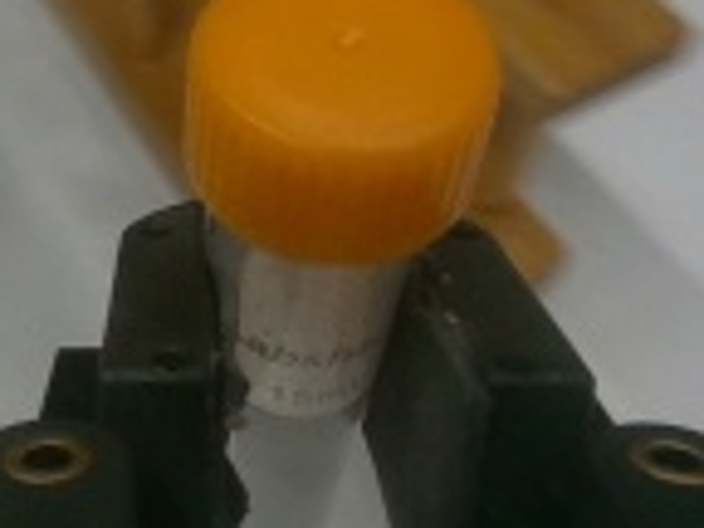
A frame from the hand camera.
[INFO] measured depth of the spot at pixel (642, 105): 311 millimetres
[INFO] depth to the spot at pixel (359, 183): 57 millimetres
[INFO] depth of the spot at pixel (144, 114): 265 millimetres
[INFO] depth to the spot at pixel (618, 31): 198 millimetres
